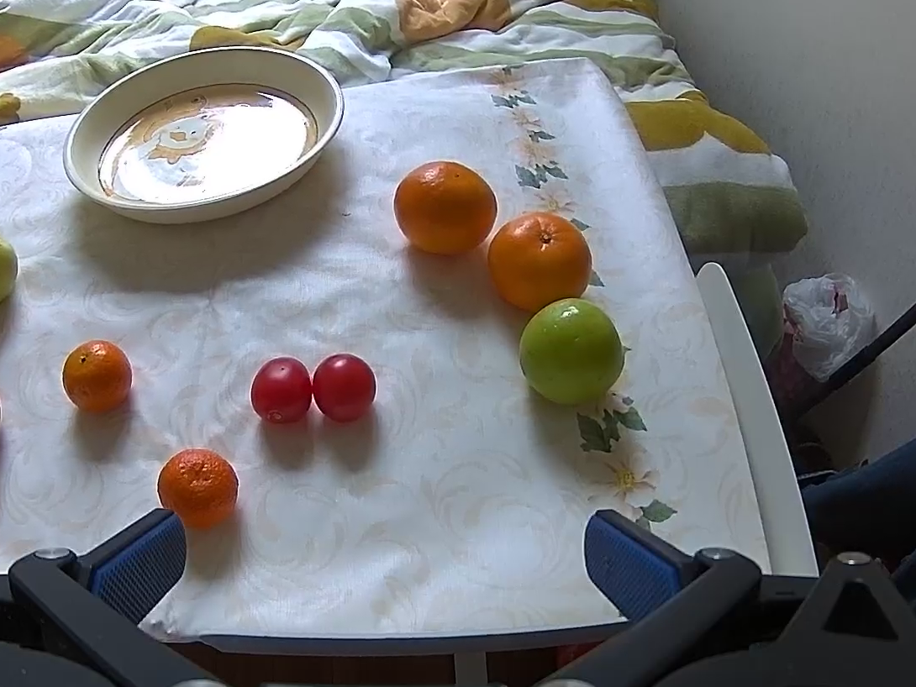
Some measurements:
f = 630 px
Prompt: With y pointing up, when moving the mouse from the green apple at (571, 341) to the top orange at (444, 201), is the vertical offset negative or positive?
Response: positive

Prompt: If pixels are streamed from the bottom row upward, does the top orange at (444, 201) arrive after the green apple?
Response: yes

